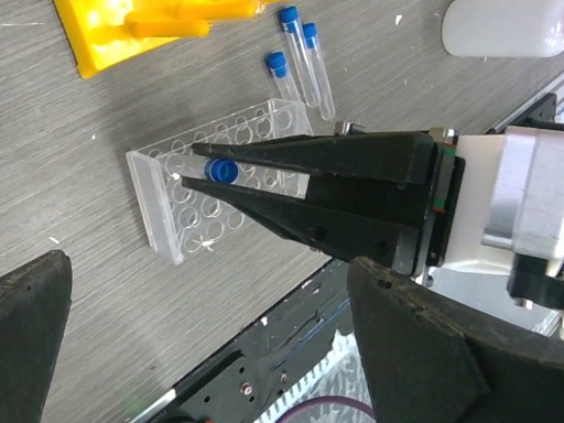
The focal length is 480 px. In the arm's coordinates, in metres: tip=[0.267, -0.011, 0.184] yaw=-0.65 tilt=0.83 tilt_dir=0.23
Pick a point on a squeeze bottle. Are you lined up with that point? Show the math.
Squeeze bottle: pixel (512, 24)
Where the gripper would land if it went straight down: (46, 170)
Gap right in the picture ≈ 0.415 m
Gap up in the picture ≈ 0.102 m
Picture right, in the arm's axes = (cos(yaw), sin(yaw)) = (cos(-0.65), sin(-0.65)) = (0.796, -0.605)
Picture up, in the arm's axes = (-sin(yaw), cos(yaw)) = (0.605, 0.796)
Move = gap right × picture right + gap up × picture up = 0.415 × (0.796, -0.605) + 0.102 × (0.605, 0.796) = (0.392, -0.170) m
New position = tip + move = (0.267, -0.011) + (0.392, -0.170) = (0.659, -0.181) m
Length of the move = √(0.392² + (-0.170)²) = 0.427 m
Lined up (within 0.02 m)? 0.427 ≥ 0.02, so no
